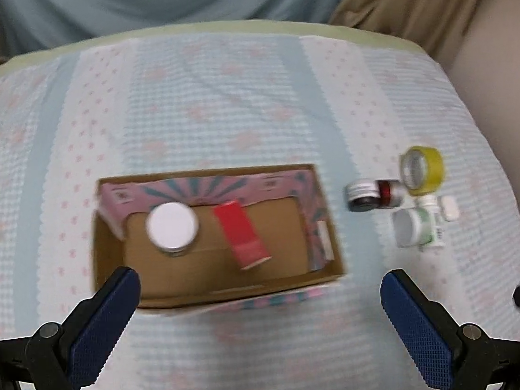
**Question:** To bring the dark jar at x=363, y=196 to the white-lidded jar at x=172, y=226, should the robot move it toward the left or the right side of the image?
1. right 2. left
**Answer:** 2

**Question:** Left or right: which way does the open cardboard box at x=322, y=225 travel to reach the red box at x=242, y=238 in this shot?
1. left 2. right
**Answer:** 1

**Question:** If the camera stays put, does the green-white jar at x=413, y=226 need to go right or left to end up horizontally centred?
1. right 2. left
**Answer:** 2

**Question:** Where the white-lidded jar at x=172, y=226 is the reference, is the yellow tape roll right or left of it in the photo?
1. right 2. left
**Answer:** 1

